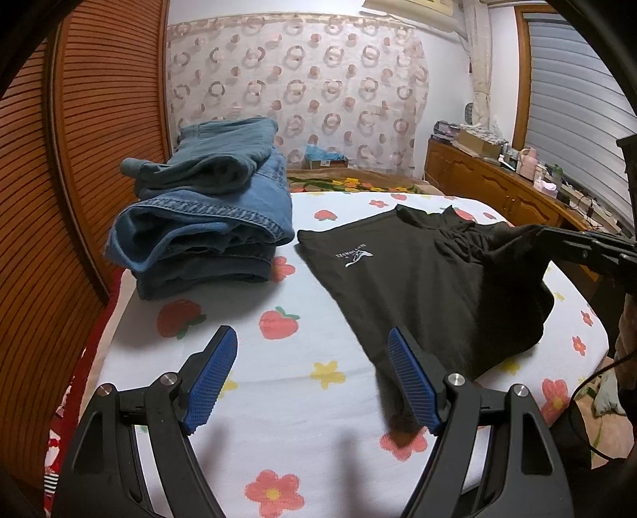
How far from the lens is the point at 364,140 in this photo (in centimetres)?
197.9

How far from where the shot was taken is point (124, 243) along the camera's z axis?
0.150 m

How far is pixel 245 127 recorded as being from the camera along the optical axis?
0.297 m

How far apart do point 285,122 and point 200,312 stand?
2.080 metres

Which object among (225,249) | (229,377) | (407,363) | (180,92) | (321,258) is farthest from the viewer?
(180,92)

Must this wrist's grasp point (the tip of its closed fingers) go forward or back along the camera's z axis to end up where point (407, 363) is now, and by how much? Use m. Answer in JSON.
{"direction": "back", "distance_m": 0.043}

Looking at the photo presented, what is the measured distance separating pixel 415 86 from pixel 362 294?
2.401m

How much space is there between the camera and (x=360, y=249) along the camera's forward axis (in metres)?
0.296

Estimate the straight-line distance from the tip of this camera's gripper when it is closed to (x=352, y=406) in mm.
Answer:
72

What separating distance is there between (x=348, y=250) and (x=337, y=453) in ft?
0.733

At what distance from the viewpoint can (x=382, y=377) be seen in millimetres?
172

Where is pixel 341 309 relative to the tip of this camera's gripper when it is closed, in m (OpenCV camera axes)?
(0.027, 0.003, 0.097)

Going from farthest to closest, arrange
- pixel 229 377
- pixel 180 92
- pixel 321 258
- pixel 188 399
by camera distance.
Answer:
1. pixel 180 92
2. pixel 321 258
3. pixel 229 377
4. pixel 188 399

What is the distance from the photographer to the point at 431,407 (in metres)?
0.062

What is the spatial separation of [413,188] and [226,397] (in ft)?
4.902

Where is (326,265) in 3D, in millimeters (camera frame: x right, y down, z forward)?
(15, -4, 271)

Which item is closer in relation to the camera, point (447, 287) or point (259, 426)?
point (259, 426)

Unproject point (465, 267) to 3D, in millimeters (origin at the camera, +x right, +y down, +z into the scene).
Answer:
(192, -2, 266)

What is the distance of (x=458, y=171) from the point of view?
167.5 centimetres

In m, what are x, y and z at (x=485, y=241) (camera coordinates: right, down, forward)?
(0.263, -0.042, 0.304)

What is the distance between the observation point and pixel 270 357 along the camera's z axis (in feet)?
0.606

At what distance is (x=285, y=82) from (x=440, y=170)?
61.90 inches

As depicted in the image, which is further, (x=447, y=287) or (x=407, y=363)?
(x=447, y=287)

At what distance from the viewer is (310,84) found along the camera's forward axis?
5.371 feet

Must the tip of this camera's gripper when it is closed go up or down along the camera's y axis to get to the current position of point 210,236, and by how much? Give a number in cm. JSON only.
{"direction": "up", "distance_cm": 6.2}

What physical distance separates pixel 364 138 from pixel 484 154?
1076 mm

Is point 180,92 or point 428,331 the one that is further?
point 180,92
